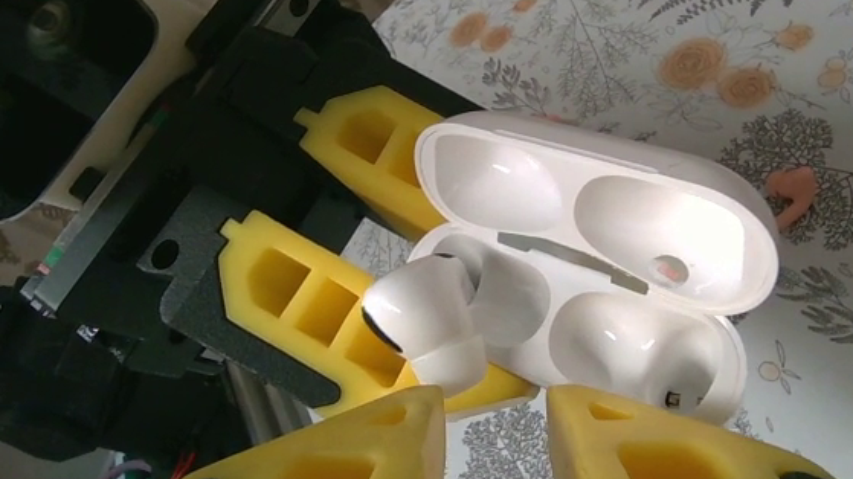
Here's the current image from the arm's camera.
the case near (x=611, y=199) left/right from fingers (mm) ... 18 to the right
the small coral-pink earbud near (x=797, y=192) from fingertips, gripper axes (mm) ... 142 to the right, 49 down, 178 forward
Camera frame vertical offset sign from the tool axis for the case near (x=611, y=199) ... up
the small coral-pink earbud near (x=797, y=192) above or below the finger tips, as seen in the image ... above
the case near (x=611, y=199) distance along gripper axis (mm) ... 18
